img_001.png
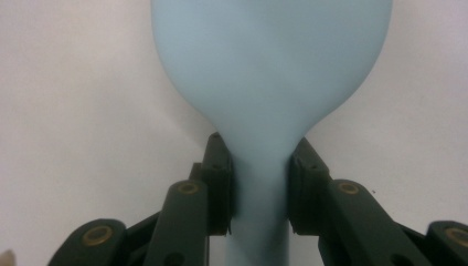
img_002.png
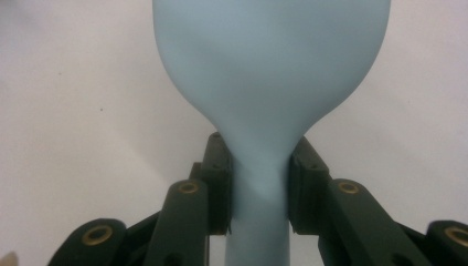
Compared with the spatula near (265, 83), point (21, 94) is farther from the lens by 4.5 in.
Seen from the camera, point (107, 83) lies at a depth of 7.7 in.
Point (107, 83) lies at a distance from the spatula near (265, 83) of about 6.6 in.
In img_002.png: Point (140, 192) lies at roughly 6.7 in from the camera.
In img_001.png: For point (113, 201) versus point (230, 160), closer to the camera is point (230, 160).
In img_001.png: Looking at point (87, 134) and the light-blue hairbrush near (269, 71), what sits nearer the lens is the light-blue hairbrush near (269, 71).
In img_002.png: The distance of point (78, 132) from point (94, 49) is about 3.0 in.
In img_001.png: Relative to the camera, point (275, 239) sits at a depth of 3.3 in.
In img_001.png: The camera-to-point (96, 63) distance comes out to 5.4 in.
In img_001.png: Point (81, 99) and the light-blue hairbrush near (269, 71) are 4.7 in apart.
